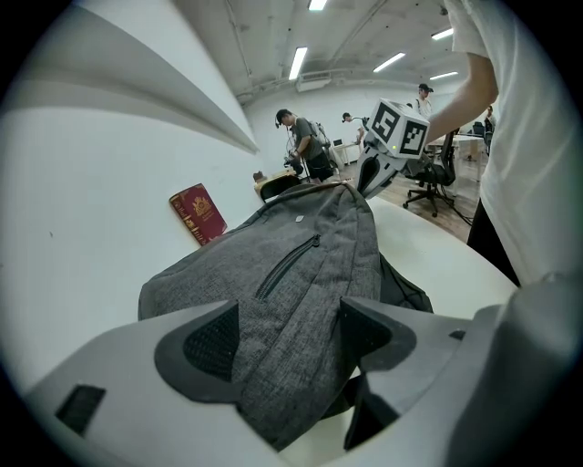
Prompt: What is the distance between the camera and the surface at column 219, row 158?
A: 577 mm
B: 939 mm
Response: B

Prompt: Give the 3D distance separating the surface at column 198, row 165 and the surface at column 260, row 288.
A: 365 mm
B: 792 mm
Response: B

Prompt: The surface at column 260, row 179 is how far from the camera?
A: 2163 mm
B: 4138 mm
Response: A

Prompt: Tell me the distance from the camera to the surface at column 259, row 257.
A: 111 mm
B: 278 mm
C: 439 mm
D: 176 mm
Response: D

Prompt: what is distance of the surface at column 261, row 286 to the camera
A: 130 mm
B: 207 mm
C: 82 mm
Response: A

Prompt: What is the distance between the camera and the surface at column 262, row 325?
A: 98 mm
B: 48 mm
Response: A

